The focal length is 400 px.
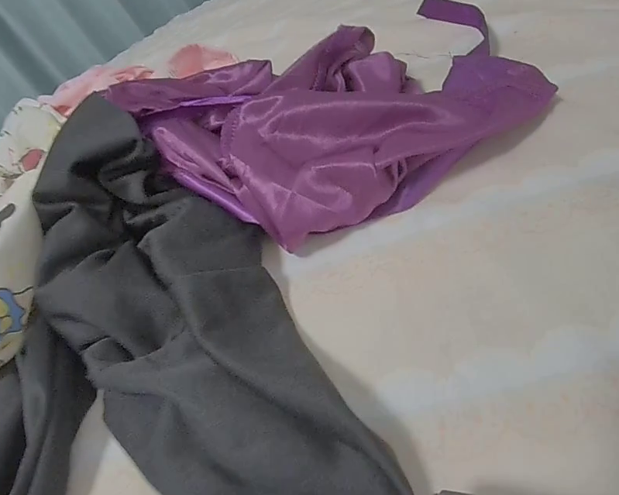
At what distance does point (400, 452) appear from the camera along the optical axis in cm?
12.0

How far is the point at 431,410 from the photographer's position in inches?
4.96

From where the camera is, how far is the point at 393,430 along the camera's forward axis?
0.126 m

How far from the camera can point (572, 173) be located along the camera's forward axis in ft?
0.561

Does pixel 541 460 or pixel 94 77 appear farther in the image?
pixel 94 77

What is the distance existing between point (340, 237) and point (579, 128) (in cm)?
13.5

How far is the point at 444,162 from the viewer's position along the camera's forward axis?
193 millimetres

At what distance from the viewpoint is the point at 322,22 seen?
41.4 centimetres

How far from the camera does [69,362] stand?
0.573 ft

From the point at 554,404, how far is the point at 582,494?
29mm

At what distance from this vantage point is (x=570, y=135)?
0.186 meters

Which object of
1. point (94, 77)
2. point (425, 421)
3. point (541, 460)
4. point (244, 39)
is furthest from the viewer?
point (244, 39)

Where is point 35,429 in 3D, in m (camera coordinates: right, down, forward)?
(-0.126, 0.083, 0.145)

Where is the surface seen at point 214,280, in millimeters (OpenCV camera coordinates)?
(-41, 14, 172)

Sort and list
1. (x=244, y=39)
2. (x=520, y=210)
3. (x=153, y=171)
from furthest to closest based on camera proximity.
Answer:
(x=244, y=39) > (x=153, y=171) > (x=520, y=210)

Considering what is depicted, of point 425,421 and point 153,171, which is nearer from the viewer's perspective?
point 425,421

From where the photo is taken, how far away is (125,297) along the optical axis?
0.177m

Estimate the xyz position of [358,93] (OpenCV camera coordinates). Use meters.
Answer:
(0.026, -0.078, 0.204)

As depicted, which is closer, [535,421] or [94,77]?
[535,421]

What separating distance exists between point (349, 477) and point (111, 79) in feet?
1.089

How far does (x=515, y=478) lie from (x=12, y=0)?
176.8 centimetres

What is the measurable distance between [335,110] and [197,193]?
0.084m

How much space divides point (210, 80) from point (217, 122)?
51mm
